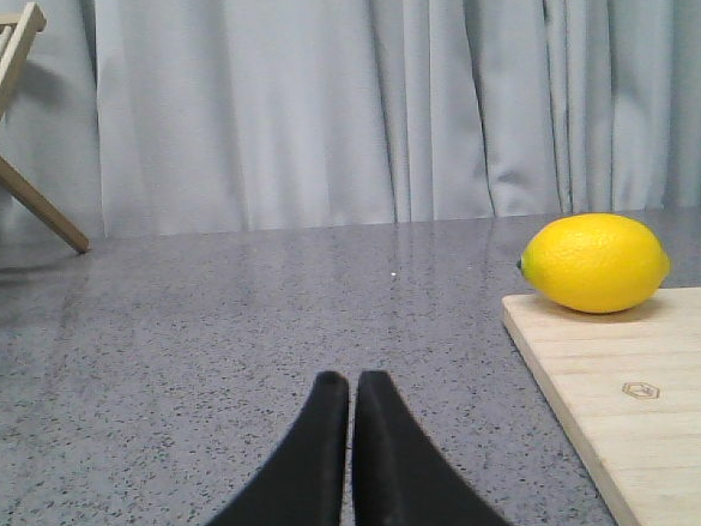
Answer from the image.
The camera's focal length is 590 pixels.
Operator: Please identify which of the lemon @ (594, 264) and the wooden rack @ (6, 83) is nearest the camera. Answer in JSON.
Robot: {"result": "lemon"}
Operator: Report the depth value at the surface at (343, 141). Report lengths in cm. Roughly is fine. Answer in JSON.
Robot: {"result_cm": 72}
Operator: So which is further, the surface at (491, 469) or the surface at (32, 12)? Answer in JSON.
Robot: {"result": "surface at (32, 12)"}
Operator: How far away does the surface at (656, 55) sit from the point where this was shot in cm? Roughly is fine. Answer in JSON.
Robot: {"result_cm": 68}
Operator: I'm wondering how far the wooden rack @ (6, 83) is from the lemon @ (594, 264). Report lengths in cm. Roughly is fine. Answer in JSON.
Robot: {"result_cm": 56}
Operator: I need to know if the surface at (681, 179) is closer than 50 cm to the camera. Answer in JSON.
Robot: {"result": false}
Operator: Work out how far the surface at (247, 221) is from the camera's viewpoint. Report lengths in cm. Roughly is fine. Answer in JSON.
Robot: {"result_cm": 76}
